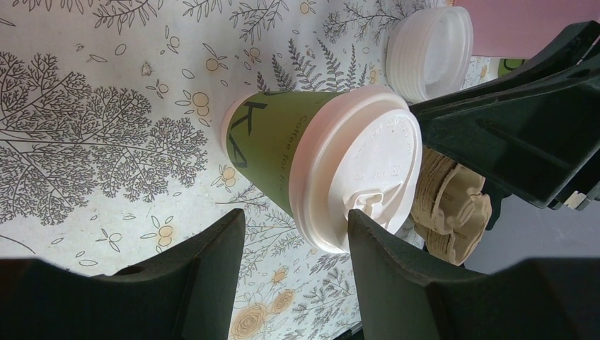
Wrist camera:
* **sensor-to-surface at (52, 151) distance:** 6.3 in
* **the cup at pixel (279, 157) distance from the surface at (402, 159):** 2.5 in
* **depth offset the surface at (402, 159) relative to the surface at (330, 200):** 0.9 in
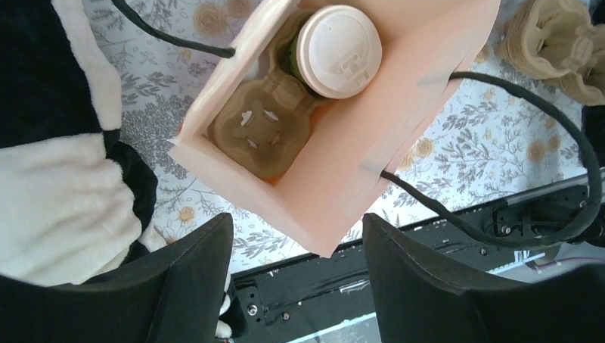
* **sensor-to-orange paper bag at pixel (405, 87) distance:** 10.2 in
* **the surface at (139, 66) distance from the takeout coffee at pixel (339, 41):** 9.7 in
